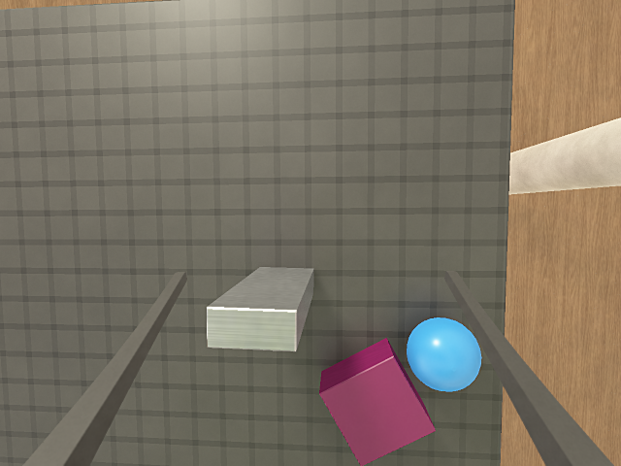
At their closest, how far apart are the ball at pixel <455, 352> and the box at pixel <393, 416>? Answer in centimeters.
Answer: about 0.7 cm
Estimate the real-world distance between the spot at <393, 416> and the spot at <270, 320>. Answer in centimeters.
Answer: about 16.1 cm
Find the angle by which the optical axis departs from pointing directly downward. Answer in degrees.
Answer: about 6°
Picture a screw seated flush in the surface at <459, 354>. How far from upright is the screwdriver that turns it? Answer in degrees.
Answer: about 23°
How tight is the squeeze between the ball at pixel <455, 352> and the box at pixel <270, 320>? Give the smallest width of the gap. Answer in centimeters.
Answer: about 8.6 cm
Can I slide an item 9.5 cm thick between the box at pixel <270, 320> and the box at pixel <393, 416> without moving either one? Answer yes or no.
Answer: no
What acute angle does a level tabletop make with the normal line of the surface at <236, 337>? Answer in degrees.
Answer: about 90°
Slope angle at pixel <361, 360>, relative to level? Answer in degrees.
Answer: about 90°
